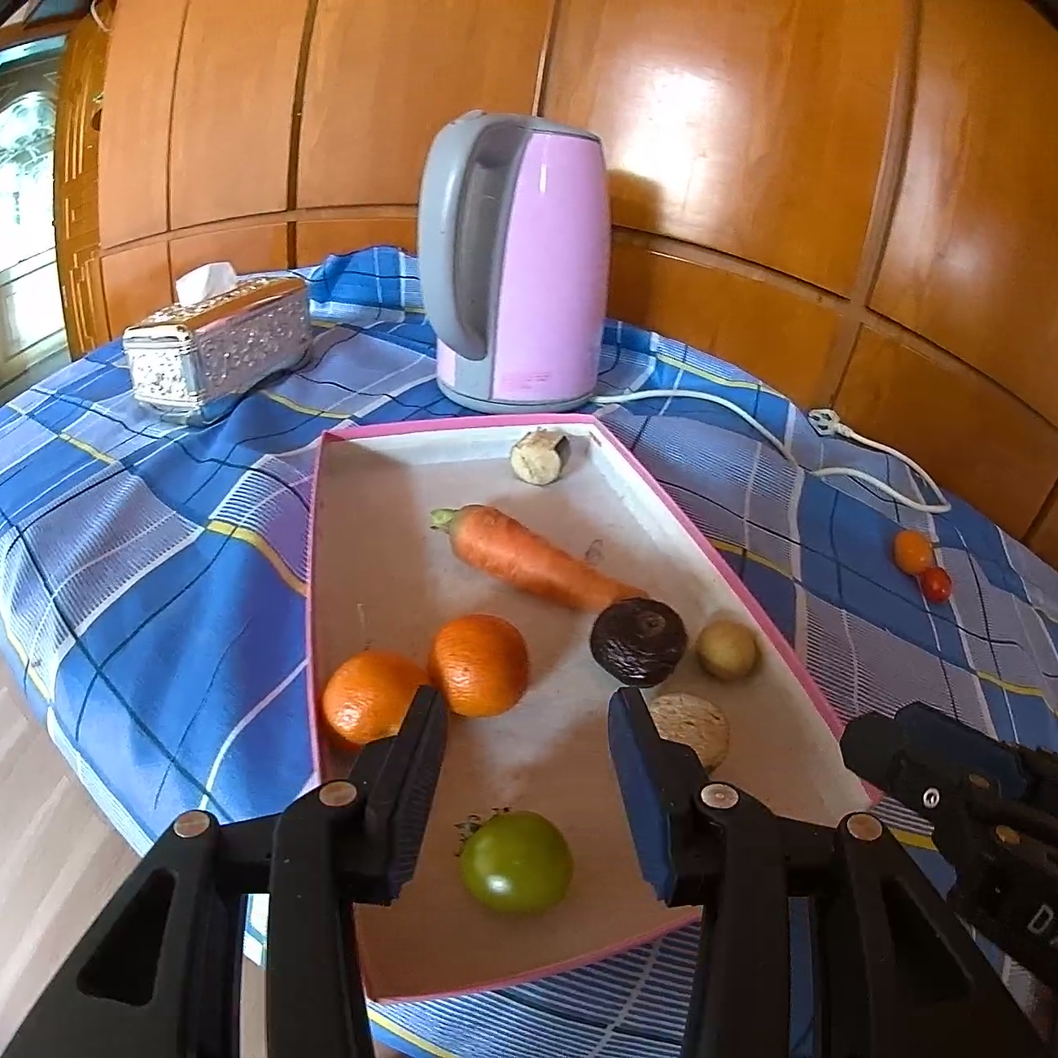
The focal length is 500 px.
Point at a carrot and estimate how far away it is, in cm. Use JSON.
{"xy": [531, 562], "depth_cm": 22.9}
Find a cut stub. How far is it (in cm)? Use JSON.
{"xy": [693, 725], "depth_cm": 16.5}
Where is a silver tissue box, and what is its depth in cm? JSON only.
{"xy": [221, 355], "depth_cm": 34.0}
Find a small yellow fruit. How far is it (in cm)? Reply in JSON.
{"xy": [727, 649], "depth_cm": 20.4}
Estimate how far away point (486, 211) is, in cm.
27.9
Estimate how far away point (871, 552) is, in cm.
32.7
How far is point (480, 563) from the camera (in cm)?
23.5
